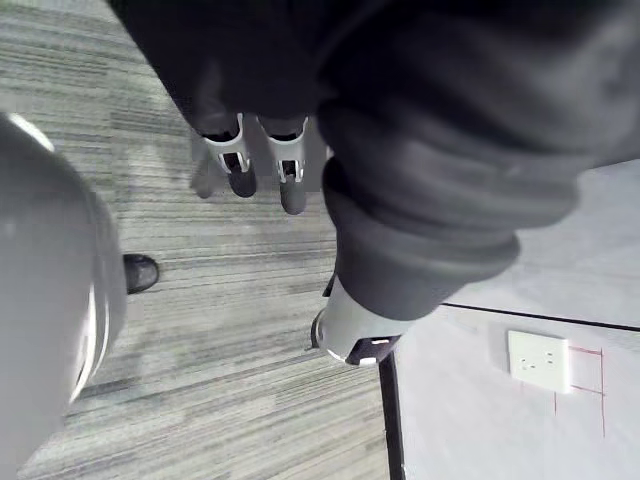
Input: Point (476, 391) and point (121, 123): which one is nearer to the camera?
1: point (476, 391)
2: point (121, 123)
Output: 2
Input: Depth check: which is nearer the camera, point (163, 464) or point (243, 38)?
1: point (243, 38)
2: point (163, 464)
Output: 1
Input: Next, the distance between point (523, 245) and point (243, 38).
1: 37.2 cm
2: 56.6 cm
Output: 2
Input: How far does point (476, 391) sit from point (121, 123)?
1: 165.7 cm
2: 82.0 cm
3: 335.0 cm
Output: 2
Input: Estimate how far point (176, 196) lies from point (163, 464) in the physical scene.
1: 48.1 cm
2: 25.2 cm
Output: 1
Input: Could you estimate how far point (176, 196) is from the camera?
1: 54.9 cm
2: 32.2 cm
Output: 1
